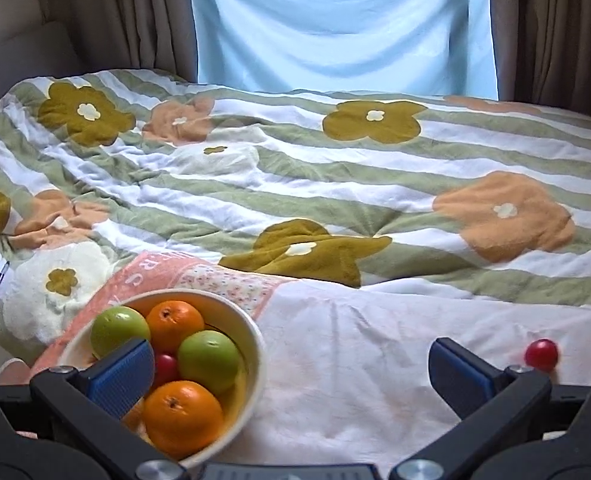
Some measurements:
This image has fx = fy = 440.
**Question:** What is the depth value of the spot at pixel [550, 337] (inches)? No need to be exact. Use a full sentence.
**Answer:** From the viewpoint of this photo, the spot at pixel [550, 337] is 14 in away.

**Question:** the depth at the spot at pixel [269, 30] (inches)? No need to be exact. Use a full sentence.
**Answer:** Measured from the camera, the spot at pixel [269, 30] is 60 in away.

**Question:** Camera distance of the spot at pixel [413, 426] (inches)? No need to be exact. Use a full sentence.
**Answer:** From where the picture was taken, the spot at pixel [413, 426] is about 13 in away.

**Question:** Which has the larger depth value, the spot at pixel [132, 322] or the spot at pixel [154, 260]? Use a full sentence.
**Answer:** Of the spot at pixel [132, 322] and the spot at pixel [154, 260], the more distant from the viewpoint is the spot at pixel [154, 260].

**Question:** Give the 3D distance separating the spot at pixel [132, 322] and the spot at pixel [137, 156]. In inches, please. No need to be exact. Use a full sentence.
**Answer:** A straight line from the spot at pixel [132, 322] to the spot at pixel [137, 156] would be 36 in long.

